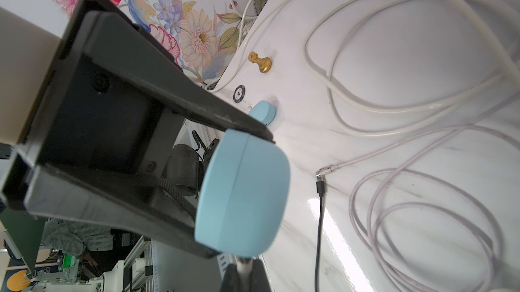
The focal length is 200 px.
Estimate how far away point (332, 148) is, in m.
0.288
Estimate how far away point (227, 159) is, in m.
0.063
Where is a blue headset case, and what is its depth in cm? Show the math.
Position in the image: (244, 192)
Opposite edges: (202, 184), (285, 206)
Size in pixels = √((285 − 202)² + (206 − 184)²) = 86 px
True size ≈ 2.7 cm
Depth = focal length × true size / size in pixels = 200 × 2.7 / 86 = 6.3 cm
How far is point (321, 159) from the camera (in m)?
0.299
